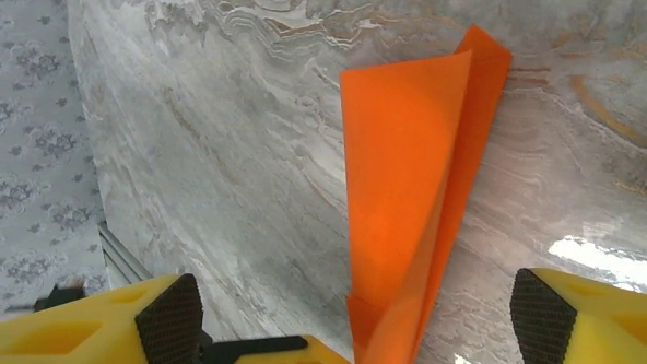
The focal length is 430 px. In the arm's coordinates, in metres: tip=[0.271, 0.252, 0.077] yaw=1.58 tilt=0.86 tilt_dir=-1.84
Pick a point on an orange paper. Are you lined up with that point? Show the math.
Orange paper: pixel (416, 116)
Going straight down, the gripper lands at: (506, 208)
Gap right in the image ≈ -0.032 m
Gap up in the image ≈ 0.027 m
Image right, in the arm's axes = (cos(yaw), sin(yaw)) = (cos(1.58), sin(1.58)) = (-0.009, 1.000)
Image up, in the arm's axes = (-sin(yaw), cos(yaw)) = (-1.000, -0.009)
Move = gap right × image right + gap up × image up = -0.032 × (-0.009, 1.000) + 0.027 × (-1.000, -0.009) = (-0.027, -0.032) m
Goal = tip + move = (0.271, 0.252) + (-0.027, -0.032) = (0.244, 0.220) m
Distance to move = √((-0.027)² + (-0.032)²) = 0.042 m
Lined up (within 0.02 m)? 0.042 ≥ 0.02, so no
